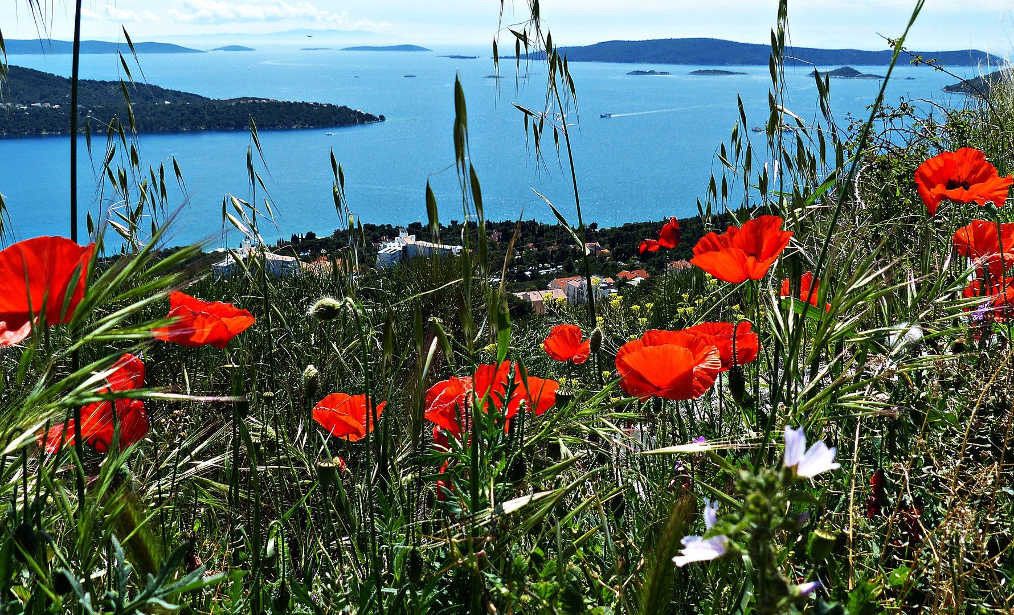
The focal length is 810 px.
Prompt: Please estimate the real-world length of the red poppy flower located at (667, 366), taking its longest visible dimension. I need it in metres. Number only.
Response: 0.070

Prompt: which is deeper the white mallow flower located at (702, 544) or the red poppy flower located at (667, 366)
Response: red poppy flower

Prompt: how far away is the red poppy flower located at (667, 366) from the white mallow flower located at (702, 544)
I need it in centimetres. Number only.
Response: 16.6

